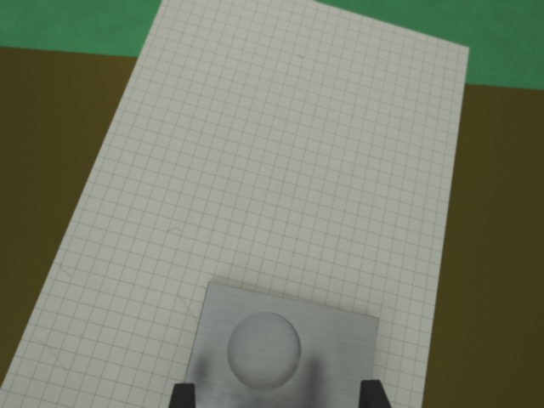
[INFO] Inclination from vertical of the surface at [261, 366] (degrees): 90
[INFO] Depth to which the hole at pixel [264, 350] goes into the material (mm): 10
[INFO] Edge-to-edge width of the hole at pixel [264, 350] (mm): 38
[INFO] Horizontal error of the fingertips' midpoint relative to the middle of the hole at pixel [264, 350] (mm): 14
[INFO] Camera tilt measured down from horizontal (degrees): 73
